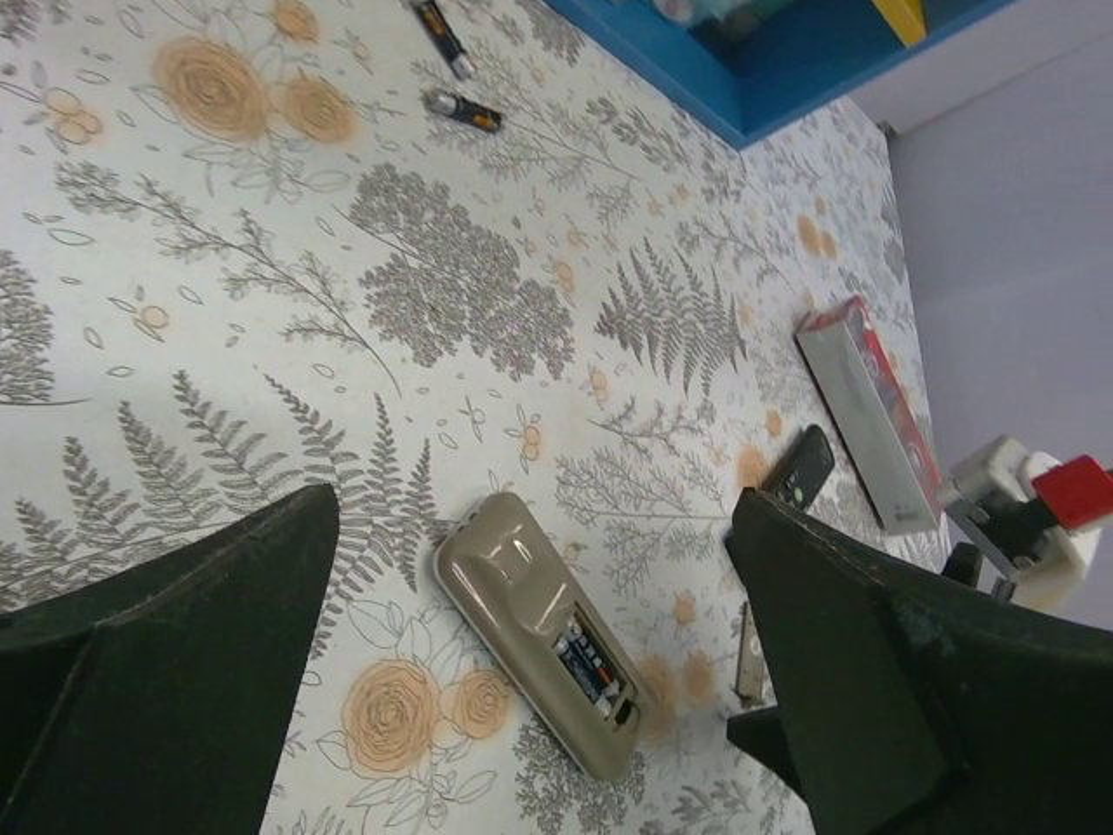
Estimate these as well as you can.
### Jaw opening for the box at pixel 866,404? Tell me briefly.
62 mm wide.

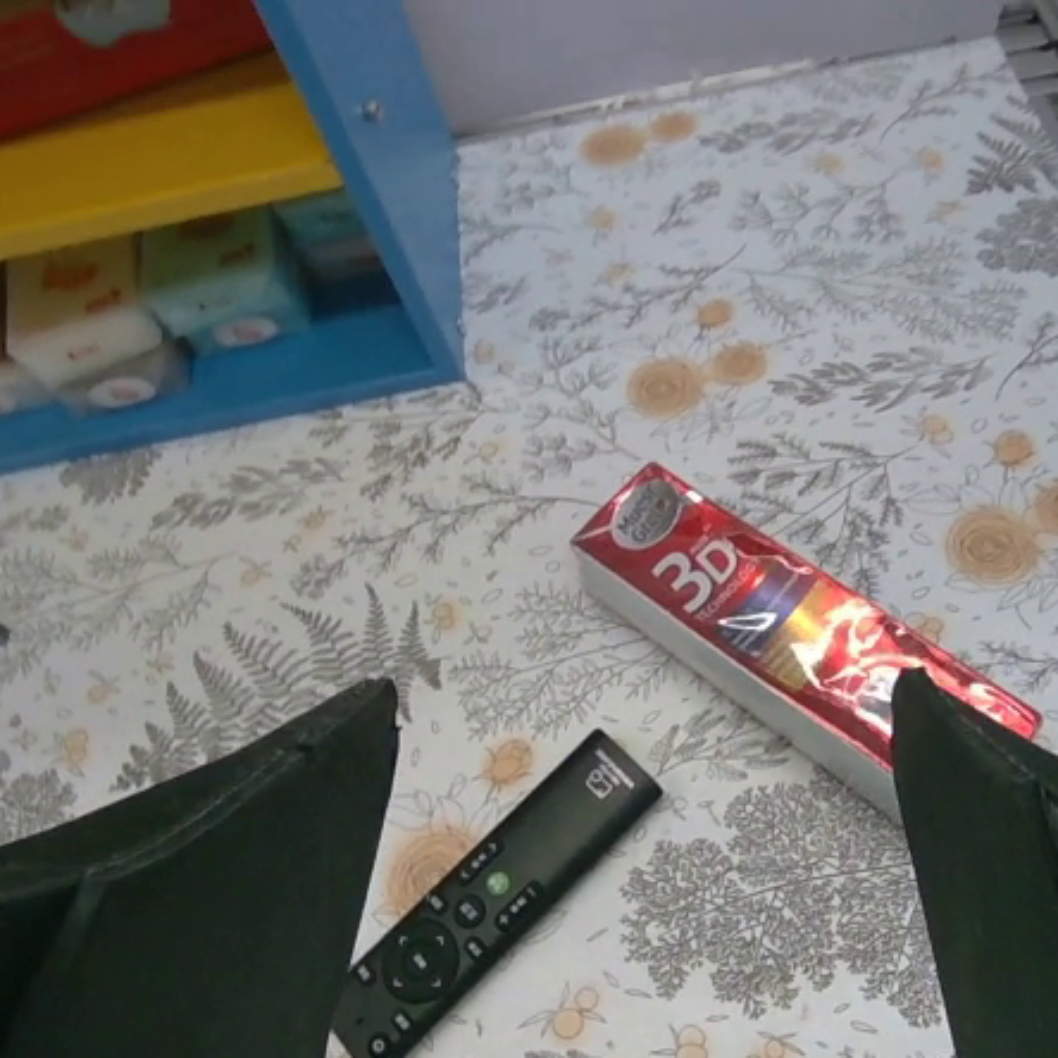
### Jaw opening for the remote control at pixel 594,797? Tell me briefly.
38 mm wide.

